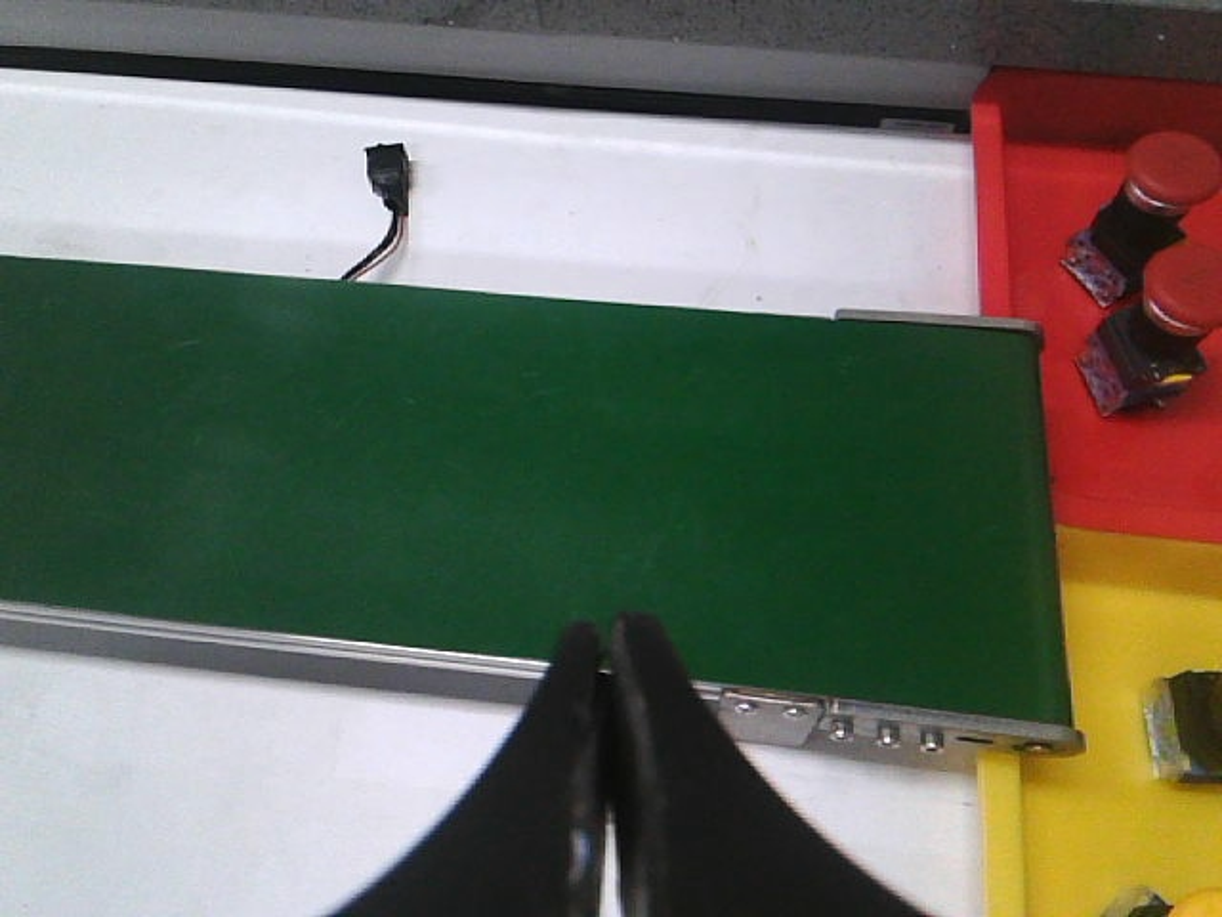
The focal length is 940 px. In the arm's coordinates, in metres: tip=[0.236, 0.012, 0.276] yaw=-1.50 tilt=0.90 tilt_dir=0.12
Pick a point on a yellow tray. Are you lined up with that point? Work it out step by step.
Yellow tray: pixel (1079, 830)
Where the gripper would land, going straight down: (671, 876)
Offset right in the image ≈ 0.146 m
Offset up in the image ≈ 0.019 m
Image right, in the arm's axes = (cos(yaw), sin(yaw)) = (cos(-1.50), sin(-1.50)) = (0.071, -0.997)
Image up, in the arm's axes = (-sin(yaw), cos(yaw)) = (0.997, 0.071)
Move = offset right × image right + offset up × image up = 0.146 × (0.071, -0.997) + 0.019 × (0.997, 0.071) = (0.029, -0.144) m
Target = tip + move = (0.236, 0.012) + (0.029, -0.144) = (0.265, -0.132) m
Length of the move = √(0.029² + (-0.144)²) = 0.147 m
Lined up (within 0.02 m)? 0.147 ≥ 0.02, so no
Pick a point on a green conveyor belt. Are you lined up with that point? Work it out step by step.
Green conveyor belt: pixel (440, 469)
Where the gripper would land, going straight down: (671, 876)
Offset right in the image ≈ -0.078 m
Offset up in the image ≈ 0.138 m
Image right, in the arm's axes = (cos(yaw), sin(yaw)) = (cos(-1.50), sin(-1.50)) = (0.071, -0.997)
Image up, in the arm's axes = (-sin(yaw), cos(yaw)) = (0.997, 0.071)
Move = offset right × image right + offset up × image up = -0.078 × (0.071, -0.997) + 0.138 × (0.997, 0.071) = (0.132, 0.088) m
Target = tip + move = (0.236, 0.012) + (0.132, 0.088) = (0.368, 0.100) m
Length of the move = √(0.132² + 0.088²) = 0.159 m
Lined up (within 0.02 m)? 0.159 ≥ 0.02, so no
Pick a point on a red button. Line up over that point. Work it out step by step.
Red button: pixel (1173, 167)
Where the gripper would land, going straight down: (671, 876)
Offset right in the image ≈ 0.218 m
Offset up in the image ≈ 0.256 m
Image right, in the arm's axes = (cos(yaw), sin(yaw)) = (cos(-1.50), sin(-1.50)) = (0.071, -0.997)
Image up, in the arm's axes = (-sin(yaw), cos(yaw)) = (0.997, 0.071)
Move = offset right × image right + offset up × image up = 0.218 × (0.071, -0.997) + 0.256 × (0.997, 0.071) = (0.271, -0.199) m
Target = tip + move = (0.236, 0.012) + (0.271, -0.199) = (0.507, -0.187) m
Length of the move = √(0.271² + (-0.199)²) = 0.336 m
Lined up before the move (within 0.02 m)? 0.336 ≥ 0.02, so no
